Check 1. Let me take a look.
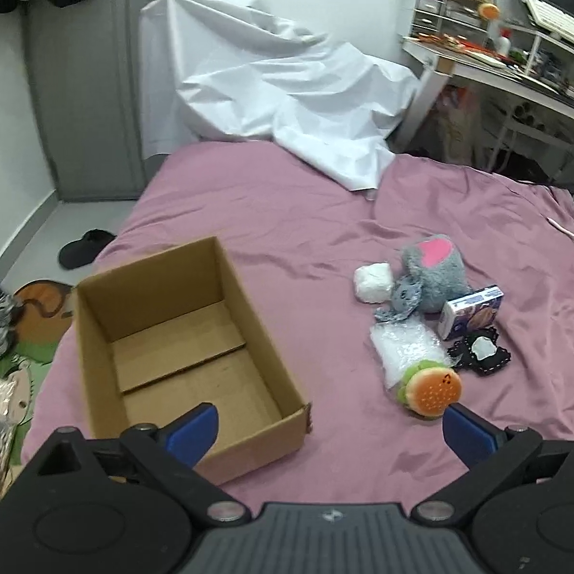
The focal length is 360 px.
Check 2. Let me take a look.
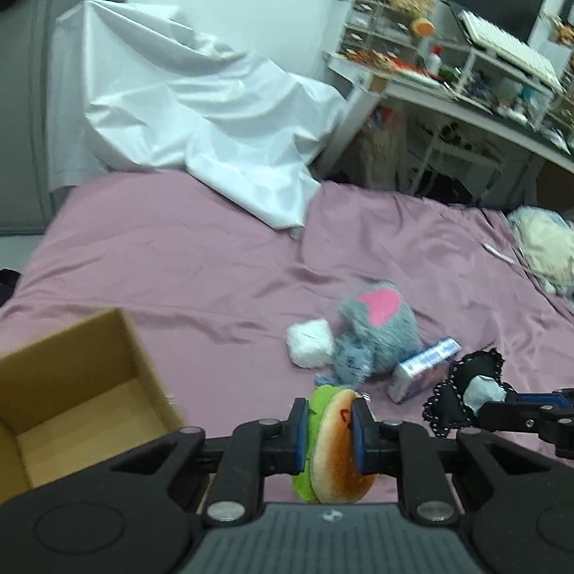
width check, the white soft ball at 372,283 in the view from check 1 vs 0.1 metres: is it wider No.
